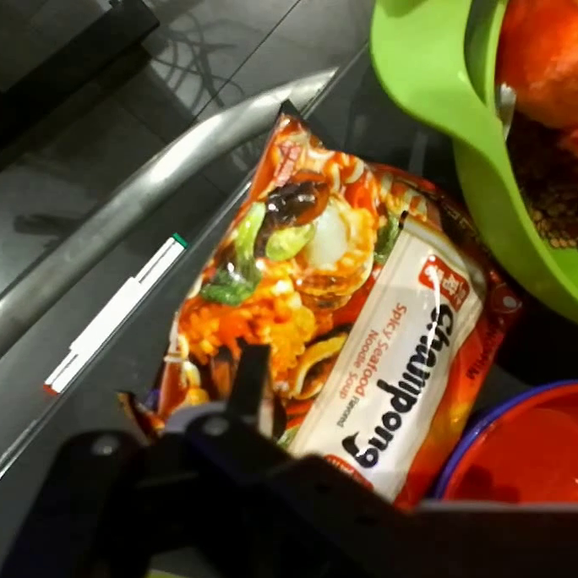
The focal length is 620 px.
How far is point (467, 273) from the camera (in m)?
0.261
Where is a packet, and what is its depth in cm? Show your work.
Pixel: (351, 280)
Edges: (207, 265), (475, 396)
Apparent size = √((475 − 207)² + (396 − 265)²) = 298 px
Real size ≈ 12.4 cm
Depth = focal length × real size / apparent size = 620 × 12.4 / 298 = 25.8 cm
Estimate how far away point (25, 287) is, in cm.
35.0
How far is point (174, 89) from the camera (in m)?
1.037
